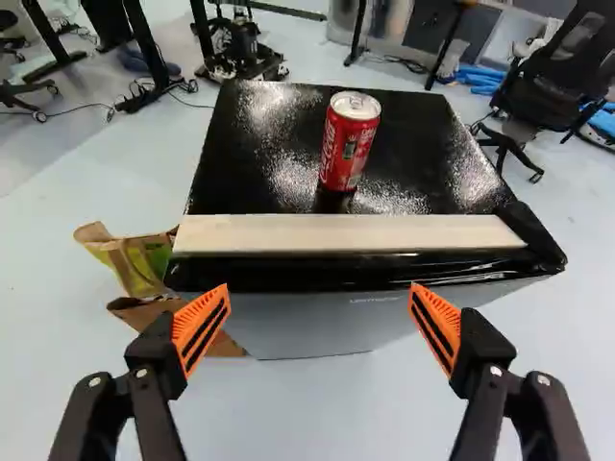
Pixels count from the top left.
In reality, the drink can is 2.3 inches wide.
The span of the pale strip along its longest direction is 16.7 inches.
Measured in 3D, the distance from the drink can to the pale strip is 4.1 inches.
